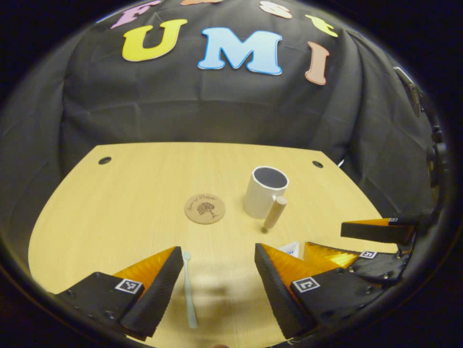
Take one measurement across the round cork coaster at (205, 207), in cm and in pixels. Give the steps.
True size ≈ 10.7 cm
Edge pixels: (184, 209), (224, 209)
Apparent size = 224 - 184 = 40 px
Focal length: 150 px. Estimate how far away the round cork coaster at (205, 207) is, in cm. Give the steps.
Depth = focal length × true size / apparent size = 150 × 10.7 / 40 = 40.1 cm
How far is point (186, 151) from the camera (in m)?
0.661
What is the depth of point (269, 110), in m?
0.707
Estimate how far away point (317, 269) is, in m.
0.077
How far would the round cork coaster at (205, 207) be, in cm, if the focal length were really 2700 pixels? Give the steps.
Depth = focal length × true size / apparent size = 2700 × 10.7 / 40 = 722.2 cm
